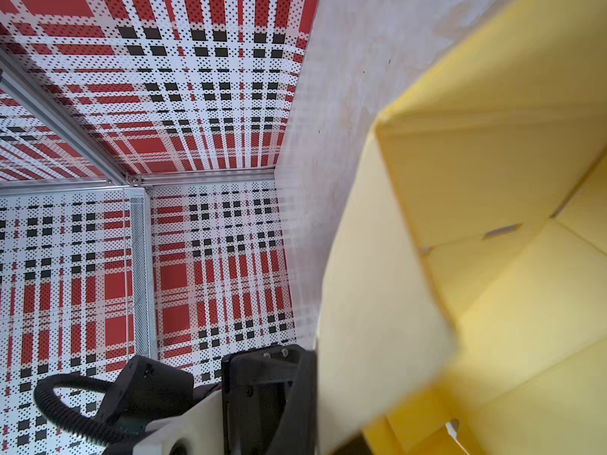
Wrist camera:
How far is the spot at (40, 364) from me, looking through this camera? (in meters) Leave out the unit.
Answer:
0.684
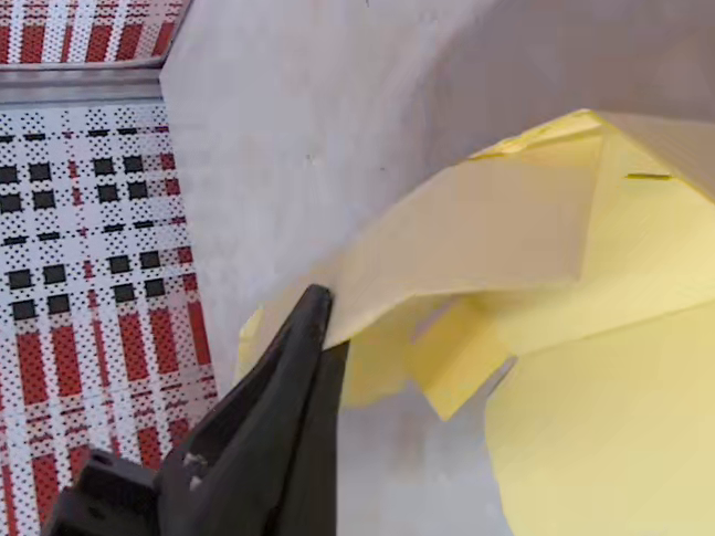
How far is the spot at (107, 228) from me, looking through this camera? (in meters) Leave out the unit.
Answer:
0.836
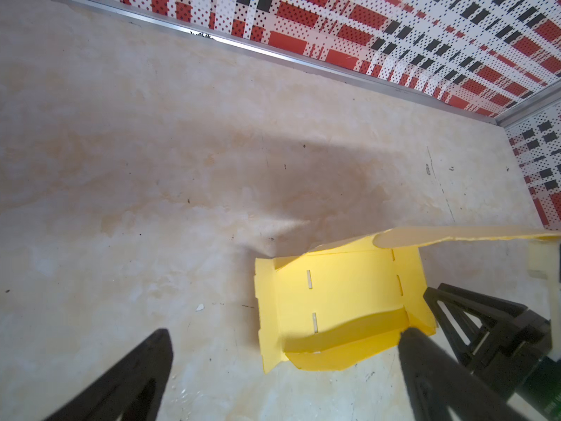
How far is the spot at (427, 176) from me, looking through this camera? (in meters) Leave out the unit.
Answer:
0.431
